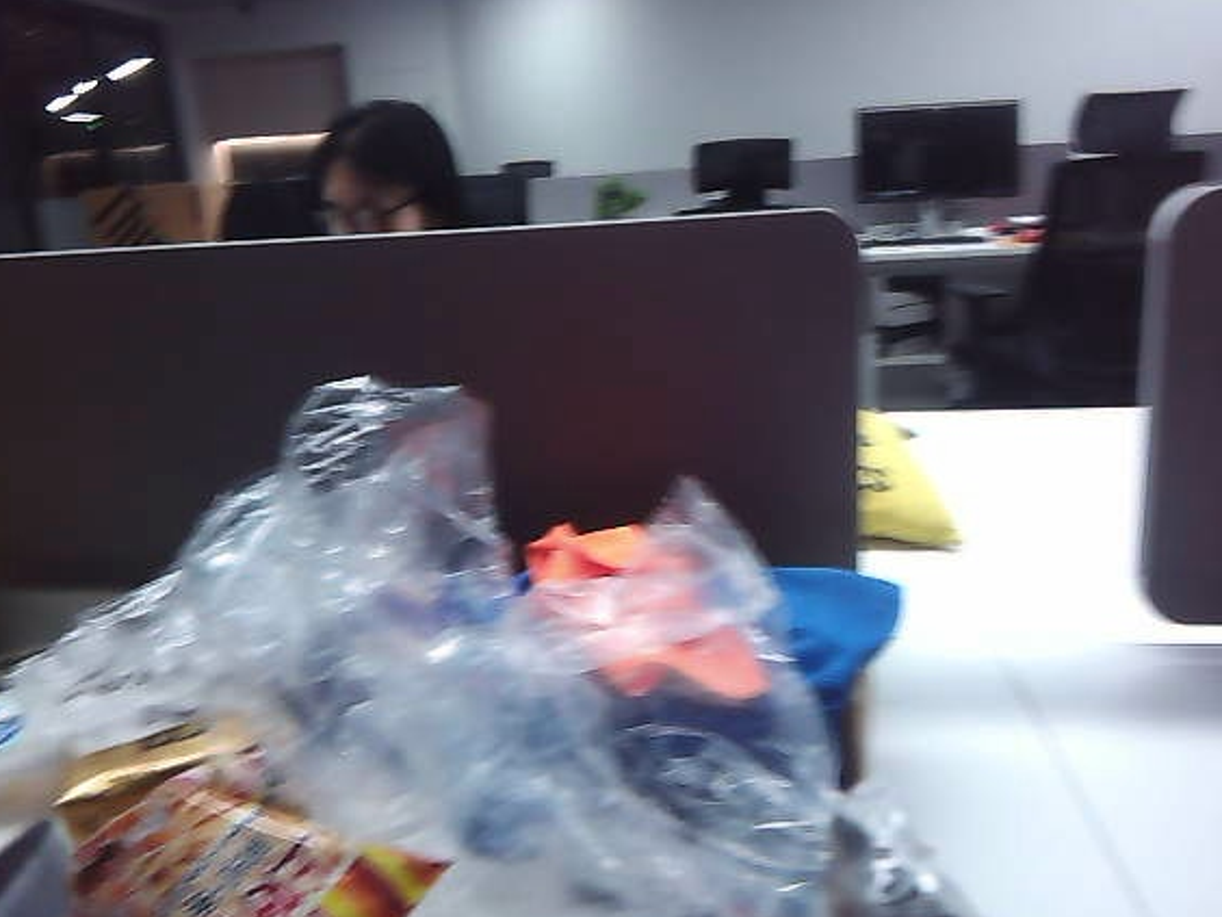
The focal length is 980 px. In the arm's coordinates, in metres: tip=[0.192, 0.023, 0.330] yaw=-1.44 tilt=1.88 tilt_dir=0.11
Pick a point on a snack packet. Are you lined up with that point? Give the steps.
Snack packet: at (204, 874)
Spot straight below the gripper: below the picture
Error right in the picture: about -0.172 m
Error up in the picture: about 0.320 m
Picture right, in the arm's axes = (cos(yaw), sin(yaw)) = (cos(-1.44), sin(-1.44)) = (0.130, -0.991)
Picture up, in the arm's axes = (-sin(yaw), cos(yaw)) = (0.991, 0.130)
Move = error right * picture right + error up * picture up = -0.172 * (0.130, -0.991) + 0.320 * (0.991, 0.130) = (0.295, 0.212) m
New position = tip + move = (0.192, 0.023) + (0.295, 0.212) = (0.487, 0.235) m
Distance to move = sqrt(0.295^2 + 0.212^2) = 0.363 m
Lined up (within 0.02 m)? 0.363 >= 0.02, so no
